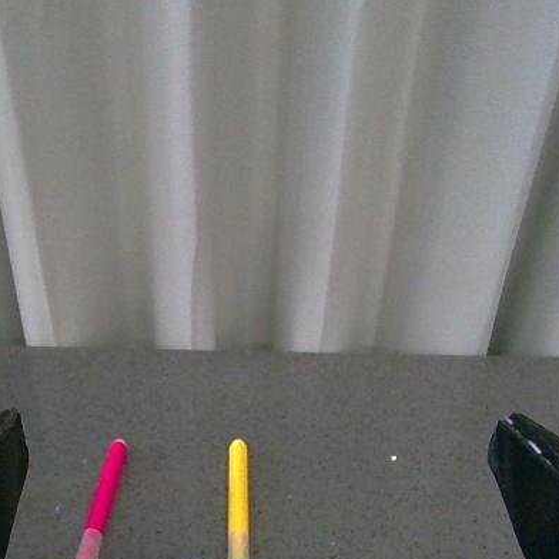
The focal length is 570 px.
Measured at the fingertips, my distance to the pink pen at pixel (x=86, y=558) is 0.360 m.
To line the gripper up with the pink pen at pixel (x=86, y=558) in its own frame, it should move 0.093 m left and 0.295 m down.
